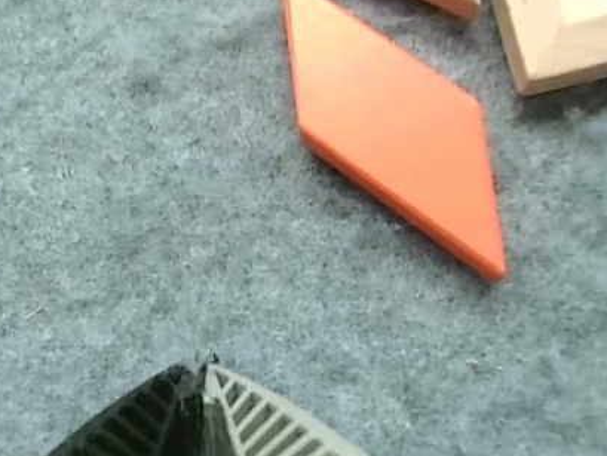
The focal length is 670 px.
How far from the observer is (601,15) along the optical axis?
0.444 ft

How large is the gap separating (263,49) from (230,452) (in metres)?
0.087

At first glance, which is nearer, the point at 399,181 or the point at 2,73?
the point at 399,181

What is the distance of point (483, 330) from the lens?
5.31 inches

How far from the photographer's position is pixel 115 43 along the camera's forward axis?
15.2 centimetres

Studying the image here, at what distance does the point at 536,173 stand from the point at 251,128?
5.8cm

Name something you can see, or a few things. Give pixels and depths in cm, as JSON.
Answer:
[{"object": "orange parallelogram", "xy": [396, 122], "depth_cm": 13.4}]

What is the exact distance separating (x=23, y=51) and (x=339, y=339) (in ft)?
0.320

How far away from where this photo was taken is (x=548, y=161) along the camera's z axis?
0.140 metres

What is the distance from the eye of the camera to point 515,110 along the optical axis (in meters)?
0.142

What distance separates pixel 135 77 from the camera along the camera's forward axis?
15.0 cm

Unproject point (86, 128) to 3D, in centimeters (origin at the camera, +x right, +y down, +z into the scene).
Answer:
(-4.9, -2.2, 14.9)

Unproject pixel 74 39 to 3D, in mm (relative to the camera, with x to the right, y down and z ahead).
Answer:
(-52, -43, 153)

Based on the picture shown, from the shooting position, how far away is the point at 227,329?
13.9cm

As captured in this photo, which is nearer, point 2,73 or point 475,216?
point 475,216

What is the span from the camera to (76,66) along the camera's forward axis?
15.2 cm

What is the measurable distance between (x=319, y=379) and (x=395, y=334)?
1.8 centimetres
